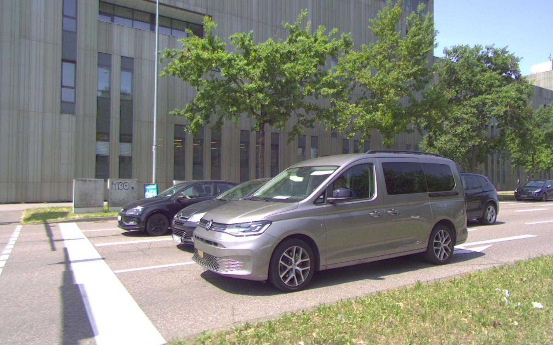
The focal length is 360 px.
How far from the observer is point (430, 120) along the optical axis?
29236mm

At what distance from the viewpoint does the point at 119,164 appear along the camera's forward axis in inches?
844

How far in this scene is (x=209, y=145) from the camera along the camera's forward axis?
24632mm

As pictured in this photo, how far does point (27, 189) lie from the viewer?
18780 millimetres

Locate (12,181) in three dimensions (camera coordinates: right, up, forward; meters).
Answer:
(-14.00, -0.46, 18.40)

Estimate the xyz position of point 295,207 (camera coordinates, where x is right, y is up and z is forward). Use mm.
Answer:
(241, -431, 4635)

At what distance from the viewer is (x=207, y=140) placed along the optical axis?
24568 mm

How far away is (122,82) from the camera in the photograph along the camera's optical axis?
23439 mm

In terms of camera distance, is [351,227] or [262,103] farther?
[262,103]

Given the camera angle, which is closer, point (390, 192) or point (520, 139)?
point (390, 192)

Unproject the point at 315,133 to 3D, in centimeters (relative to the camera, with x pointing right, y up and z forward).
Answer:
(314, 311, 2980)

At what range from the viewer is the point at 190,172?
2387 cm

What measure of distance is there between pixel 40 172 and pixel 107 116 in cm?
470

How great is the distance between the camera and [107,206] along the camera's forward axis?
1475 centimetres

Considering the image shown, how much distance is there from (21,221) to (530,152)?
155 feet

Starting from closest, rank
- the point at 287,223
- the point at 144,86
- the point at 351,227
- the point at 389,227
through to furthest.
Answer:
the point at 287,223 < the point at 351,227 < the point at 389,227 < the point at 144,86

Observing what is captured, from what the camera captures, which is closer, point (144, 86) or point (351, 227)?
point (351, 227)

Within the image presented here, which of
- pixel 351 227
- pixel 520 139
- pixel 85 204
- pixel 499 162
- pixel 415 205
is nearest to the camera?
pixel 351 227

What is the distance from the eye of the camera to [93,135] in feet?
67.6

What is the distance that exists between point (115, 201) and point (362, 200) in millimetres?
12604

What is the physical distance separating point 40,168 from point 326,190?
19719mm

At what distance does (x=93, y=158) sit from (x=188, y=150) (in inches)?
231

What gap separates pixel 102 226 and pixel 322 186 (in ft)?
27.7
